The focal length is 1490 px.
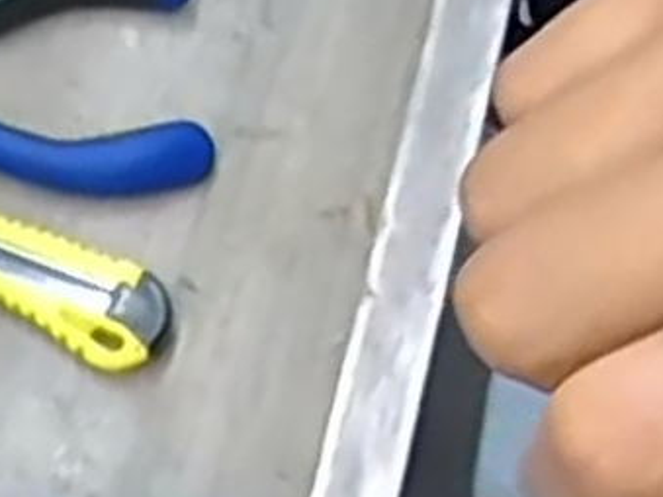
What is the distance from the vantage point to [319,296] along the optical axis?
363 millimetres

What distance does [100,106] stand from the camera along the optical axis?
1.227 feet

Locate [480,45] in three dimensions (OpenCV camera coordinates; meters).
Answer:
(0.037, -0.051, 0.384)

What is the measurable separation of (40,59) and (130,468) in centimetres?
10.8

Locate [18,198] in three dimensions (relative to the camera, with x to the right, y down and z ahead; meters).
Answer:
(-0.077, -0.012, 0.361)

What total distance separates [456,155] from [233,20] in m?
0.067

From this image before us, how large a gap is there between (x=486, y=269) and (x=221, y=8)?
22.5 cm

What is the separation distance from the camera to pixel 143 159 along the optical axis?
14.22 inches

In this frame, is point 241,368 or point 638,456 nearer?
point 638,456

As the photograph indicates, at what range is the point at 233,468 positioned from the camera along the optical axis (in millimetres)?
344

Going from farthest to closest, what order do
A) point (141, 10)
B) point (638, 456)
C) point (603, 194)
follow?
point (141, 10) > point (603, 194) > point (638, 456)

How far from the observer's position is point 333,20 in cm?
38.6

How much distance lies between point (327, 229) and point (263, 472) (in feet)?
0.205

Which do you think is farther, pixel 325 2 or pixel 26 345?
pixel 325 2

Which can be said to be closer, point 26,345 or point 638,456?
point 638,456

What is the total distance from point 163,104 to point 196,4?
3.0cm

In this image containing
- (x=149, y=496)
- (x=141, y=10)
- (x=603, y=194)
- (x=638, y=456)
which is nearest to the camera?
(x=638, y=456)

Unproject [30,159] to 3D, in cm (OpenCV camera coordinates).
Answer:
(-7.3, -2.2, 35.9)

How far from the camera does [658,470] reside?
0.491 ft

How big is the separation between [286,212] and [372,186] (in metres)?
0.022

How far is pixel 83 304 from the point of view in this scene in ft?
1.127

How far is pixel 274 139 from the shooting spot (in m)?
0.374

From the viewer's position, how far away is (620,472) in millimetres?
150
